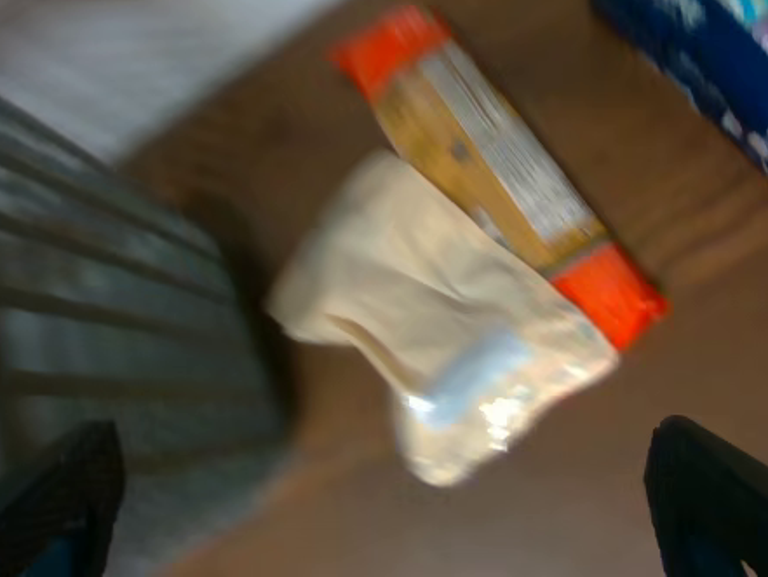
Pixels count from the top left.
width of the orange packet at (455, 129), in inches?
2.6
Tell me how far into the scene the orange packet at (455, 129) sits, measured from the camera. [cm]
39.0
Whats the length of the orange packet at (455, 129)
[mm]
288
